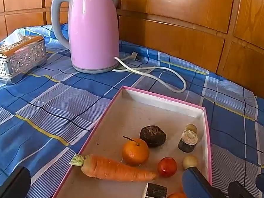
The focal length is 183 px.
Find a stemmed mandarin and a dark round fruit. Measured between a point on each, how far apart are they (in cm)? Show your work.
Stemmed mandarin: at (135, 151), depth ≈ 25.1 cm
Dark round fruit: at (153, 135), depth ≈ 28.6 cm
Gap in the image plane ≈ 3.9 cm
Depth gap = 28.6 - 25.1 = 3.5 cm
Straight-line distance = √(gap in the image plane² + depth gap²) = √(3.9² + 3.5²) = 5.2 cm
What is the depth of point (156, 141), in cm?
28.4
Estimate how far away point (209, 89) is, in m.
0.451
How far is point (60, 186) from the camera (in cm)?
20.6
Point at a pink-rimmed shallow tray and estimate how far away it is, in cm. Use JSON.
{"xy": [125, 97], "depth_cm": 39.5}
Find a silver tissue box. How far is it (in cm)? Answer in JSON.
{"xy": [17, 57], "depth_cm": 45.4}
